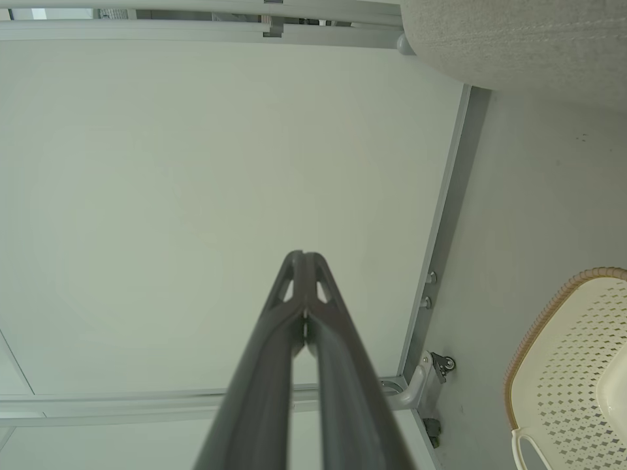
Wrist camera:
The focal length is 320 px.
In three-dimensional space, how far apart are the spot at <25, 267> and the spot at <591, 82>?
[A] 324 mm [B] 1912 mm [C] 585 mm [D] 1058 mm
[D] 1058 mm
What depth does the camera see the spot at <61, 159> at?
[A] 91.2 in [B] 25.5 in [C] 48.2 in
[B] 25.5 in
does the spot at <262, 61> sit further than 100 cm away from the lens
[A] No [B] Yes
[A] No
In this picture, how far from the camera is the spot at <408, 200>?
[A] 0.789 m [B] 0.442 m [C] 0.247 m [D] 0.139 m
[A] 0.789 m
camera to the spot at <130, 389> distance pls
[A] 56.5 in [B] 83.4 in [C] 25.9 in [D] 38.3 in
[D] 38.3 in
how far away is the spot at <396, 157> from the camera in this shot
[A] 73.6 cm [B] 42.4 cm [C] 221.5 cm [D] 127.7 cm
[A] 73.6 cm
